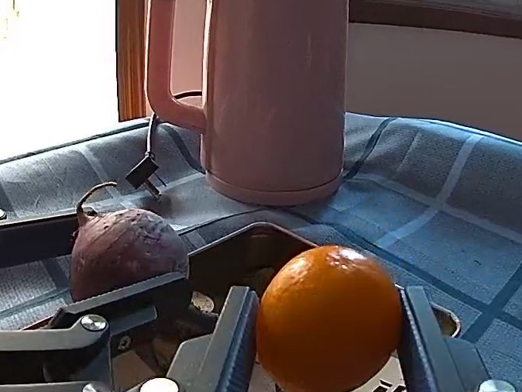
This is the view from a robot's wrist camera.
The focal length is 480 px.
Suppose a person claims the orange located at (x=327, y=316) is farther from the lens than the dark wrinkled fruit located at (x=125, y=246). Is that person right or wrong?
Wrong.
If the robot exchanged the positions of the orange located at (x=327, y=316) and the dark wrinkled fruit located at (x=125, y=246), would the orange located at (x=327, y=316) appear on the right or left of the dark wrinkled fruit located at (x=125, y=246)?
Left.
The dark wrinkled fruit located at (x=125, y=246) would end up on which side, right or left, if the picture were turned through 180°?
Right.
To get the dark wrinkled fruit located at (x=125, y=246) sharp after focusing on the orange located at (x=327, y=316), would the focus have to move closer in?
No.
